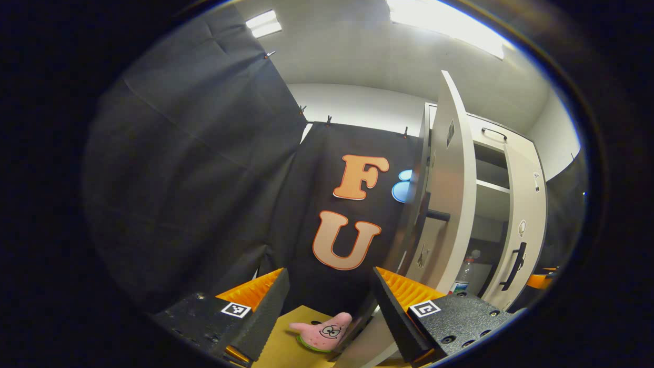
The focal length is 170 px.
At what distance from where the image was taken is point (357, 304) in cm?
66.3

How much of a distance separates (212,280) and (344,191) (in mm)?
827

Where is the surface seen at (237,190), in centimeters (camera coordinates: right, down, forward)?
(-36.2, 2.7, 60.9)

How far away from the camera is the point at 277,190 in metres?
0.860

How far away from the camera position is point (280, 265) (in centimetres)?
77.1

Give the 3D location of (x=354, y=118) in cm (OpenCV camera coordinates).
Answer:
(25.3, -67.9, 142.1)

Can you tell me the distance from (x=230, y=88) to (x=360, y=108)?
1288 millimetres

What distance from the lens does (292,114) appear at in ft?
3.076

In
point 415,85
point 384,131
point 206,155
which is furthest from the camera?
point 415,85

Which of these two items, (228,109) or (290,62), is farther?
(290,62)

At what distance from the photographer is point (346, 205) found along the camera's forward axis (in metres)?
0.859

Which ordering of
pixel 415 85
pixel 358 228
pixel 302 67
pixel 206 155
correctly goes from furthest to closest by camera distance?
pixel 302 67 > pixel 415 85 > pixel 358 228 > pixel 206 155

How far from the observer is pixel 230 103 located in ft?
1.653

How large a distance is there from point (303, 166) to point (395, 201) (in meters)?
0.565

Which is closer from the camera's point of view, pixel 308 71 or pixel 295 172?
pixel 295 172

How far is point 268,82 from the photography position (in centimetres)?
67.9

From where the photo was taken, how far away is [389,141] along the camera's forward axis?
3.141 feet

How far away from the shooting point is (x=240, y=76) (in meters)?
0.502

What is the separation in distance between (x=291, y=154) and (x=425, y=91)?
163.4cm

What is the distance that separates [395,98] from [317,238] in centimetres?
166.6

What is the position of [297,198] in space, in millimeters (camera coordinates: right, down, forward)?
(-161, 91, 906)

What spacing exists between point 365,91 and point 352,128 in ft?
3.124
